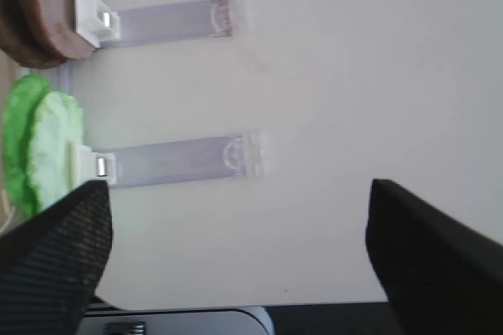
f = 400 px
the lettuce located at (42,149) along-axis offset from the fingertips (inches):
4.9
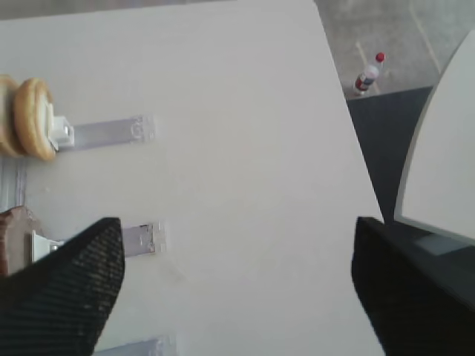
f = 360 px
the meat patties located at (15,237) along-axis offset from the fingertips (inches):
8.0
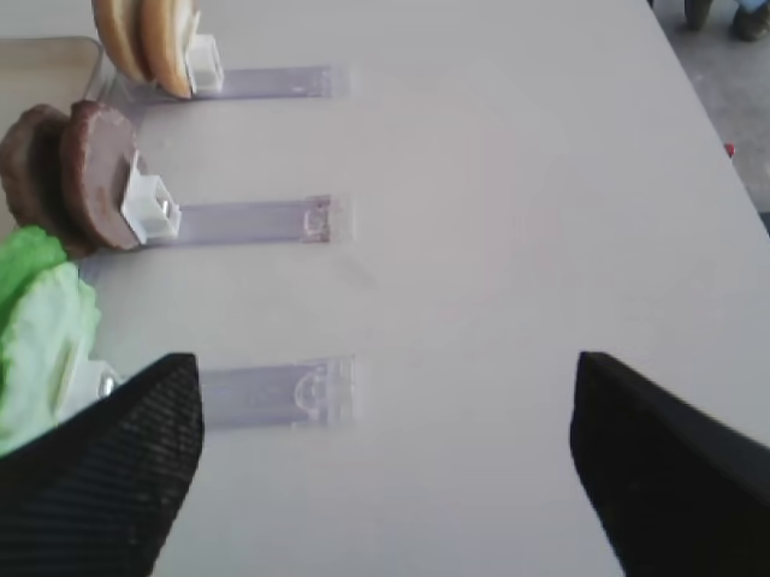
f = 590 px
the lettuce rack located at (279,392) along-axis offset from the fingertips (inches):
7.0
